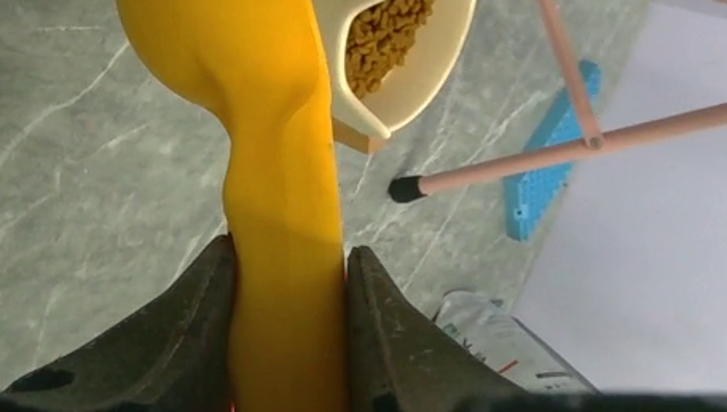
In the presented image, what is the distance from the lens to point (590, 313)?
1.025 meters

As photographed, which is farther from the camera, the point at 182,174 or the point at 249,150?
the point at 182,174

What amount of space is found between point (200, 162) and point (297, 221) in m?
0.227

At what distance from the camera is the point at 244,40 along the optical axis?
139mm

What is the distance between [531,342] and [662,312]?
368 mm

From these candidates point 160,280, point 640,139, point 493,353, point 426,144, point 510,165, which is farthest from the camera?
point 493,353

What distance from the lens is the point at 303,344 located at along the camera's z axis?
12.1 cm

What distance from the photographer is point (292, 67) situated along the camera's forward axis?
0.140 metres

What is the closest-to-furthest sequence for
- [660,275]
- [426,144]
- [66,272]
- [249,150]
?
[249,150] → [66,272] → [426,144] → [660,275]

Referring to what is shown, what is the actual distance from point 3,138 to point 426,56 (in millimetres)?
240

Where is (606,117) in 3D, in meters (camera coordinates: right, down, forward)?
(0.359, -0.132, 1.031)

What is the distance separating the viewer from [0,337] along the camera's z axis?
11.32 inches

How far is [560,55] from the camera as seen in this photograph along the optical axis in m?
0.448

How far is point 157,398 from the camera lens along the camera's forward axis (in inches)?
2.72

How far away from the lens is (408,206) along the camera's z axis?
574 millimetres

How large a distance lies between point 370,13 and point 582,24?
19.16 inches

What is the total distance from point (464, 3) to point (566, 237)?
714 millimetres

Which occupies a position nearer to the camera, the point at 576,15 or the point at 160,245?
the point at 160,245

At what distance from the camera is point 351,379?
115mm

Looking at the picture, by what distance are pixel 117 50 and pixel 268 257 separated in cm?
18.6

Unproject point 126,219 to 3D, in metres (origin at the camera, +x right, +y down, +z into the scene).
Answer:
(-0.112, 0.006, 0.320)

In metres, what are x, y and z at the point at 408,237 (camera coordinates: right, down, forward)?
(0.039, 0.026, 0.601)

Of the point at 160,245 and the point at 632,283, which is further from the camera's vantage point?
the point at 632,283
